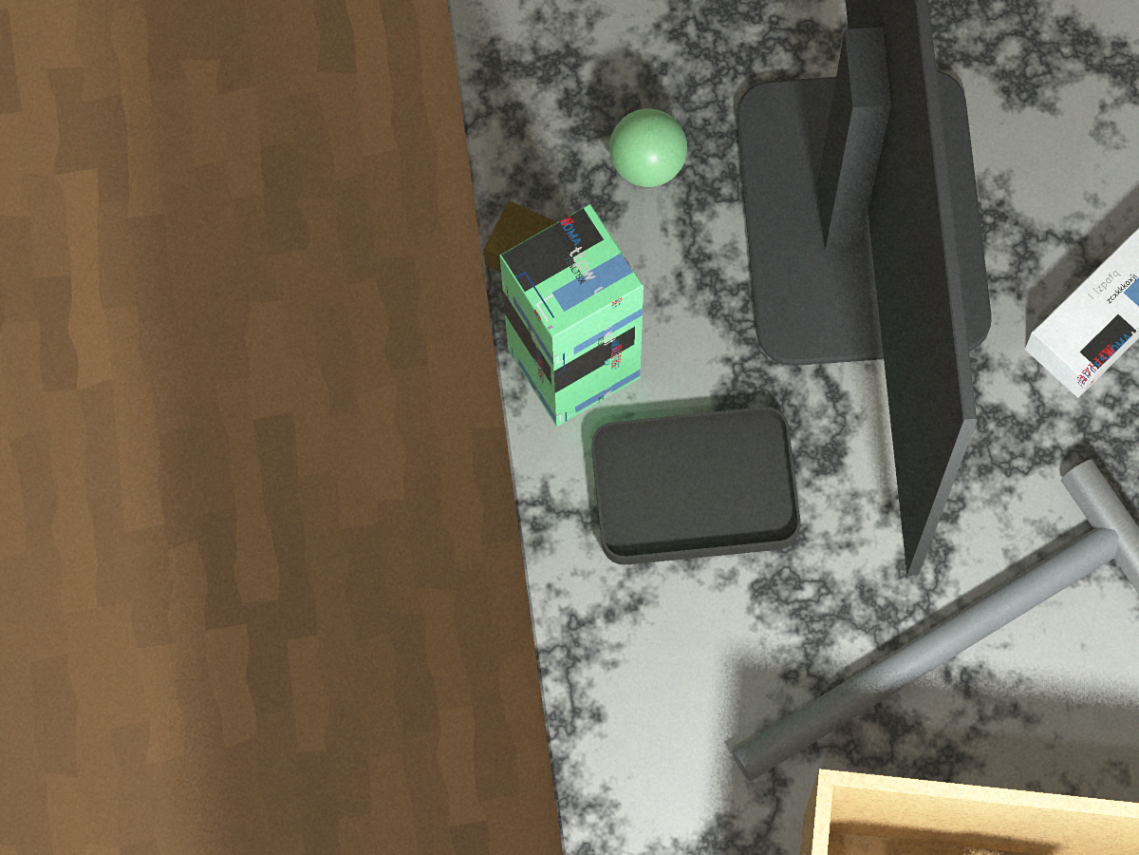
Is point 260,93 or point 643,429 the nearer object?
point 643,429

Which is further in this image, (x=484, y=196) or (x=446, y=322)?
(x=446, y=322)

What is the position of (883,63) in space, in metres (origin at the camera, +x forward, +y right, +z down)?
(2.079, 0.204, -0.237)

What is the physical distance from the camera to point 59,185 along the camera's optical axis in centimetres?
321.0

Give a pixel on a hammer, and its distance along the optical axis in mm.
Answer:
[961,626], 2229 mm

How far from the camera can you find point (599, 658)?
225.1 cm

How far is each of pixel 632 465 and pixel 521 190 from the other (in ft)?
0.74

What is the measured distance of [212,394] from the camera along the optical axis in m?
3.14

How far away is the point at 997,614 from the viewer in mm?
2232

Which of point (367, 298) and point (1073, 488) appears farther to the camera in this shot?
point (367, 298)

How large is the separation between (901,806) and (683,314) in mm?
425

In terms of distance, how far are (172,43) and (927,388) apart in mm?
1450

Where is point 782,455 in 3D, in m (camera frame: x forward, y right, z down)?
(2.290, 0.153, 0.020)

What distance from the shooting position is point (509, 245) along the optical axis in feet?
7.57

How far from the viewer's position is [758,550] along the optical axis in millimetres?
2269

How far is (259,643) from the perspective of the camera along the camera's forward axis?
10.073 feet

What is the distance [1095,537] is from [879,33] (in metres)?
0.41

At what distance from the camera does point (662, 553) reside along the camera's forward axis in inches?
88.79

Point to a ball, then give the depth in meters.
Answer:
(648, 147), 2.305 meters
